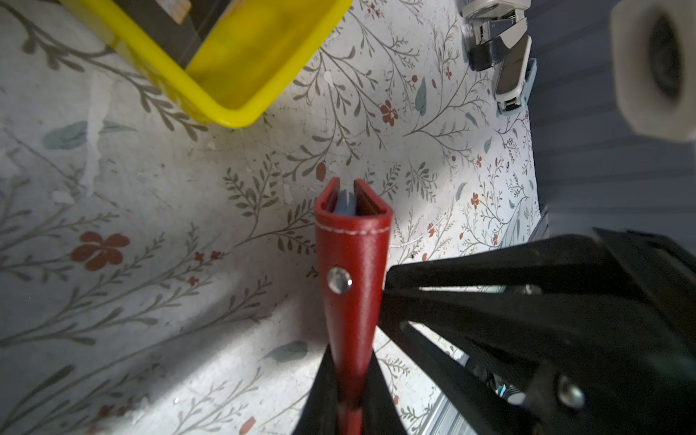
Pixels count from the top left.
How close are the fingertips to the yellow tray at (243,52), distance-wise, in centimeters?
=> 13.7 centimeters
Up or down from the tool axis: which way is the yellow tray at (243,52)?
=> up
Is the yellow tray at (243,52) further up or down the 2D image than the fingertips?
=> up
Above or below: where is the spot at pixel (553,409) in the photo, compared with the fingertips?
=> below
